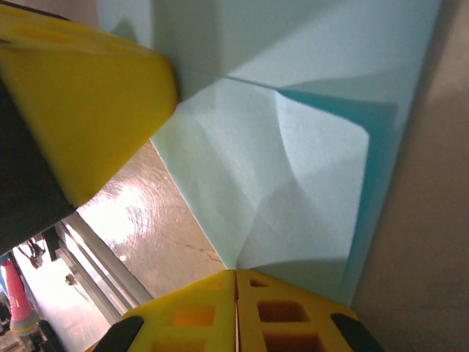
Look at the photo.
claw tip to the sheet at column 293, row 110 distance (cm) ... 6.0
